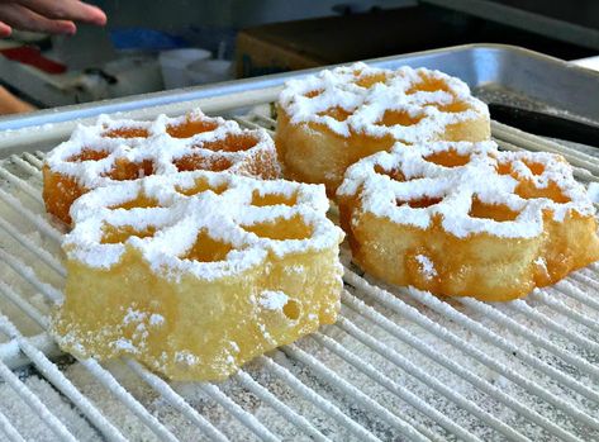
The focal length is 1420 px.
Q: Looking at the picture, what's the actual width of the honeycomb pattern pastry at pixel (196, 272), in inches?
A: 3.1
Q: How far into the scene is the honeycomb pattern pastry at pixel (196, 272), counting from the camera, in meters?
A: 0.401
